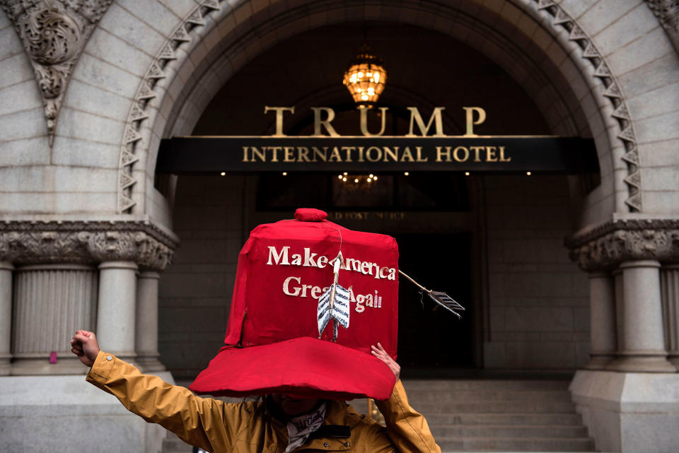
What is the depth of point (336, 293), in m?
3.305
